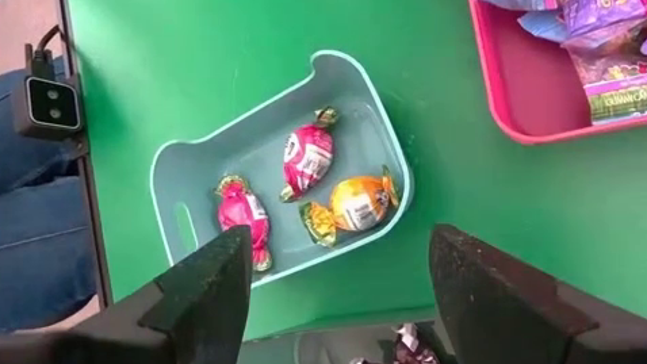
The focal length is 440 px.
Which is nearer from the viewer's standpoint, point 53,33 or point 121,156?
point 121,156

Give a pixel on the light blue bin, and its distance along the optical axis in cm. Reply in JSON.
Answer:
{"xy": [176, 171], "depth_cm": 28.8}

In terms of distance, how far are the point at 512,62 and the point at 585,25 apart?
0.159 ft

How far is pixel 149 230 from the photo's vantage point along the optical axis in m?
0.353

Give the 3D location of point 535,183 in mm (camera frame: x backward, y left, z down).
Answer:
(-243, -114, 1)

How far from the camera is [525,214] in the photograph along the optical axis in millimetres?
244

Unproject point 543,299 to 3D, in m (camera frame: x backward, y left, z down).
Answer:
(-0.068, -0.033, 0.018)

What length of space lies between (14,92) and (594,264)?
0.434m

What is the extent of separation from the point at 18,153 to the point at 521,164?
2.204 feet

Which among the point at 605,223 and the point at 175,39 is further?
the point at 175,39

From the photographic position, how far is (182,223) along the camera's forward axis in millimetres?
285

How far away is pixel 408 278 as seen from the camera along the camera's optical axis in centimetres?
26.8

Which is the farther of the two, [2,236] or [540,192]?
[2,236]

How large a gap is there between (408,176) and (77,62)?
1.156 feet

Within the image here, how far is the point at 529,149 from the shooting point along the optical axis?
24.5 cm

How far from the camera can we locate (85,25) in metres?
0.403

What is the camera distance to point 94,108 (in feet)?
1.280

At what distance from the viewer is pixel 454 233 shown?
99mm
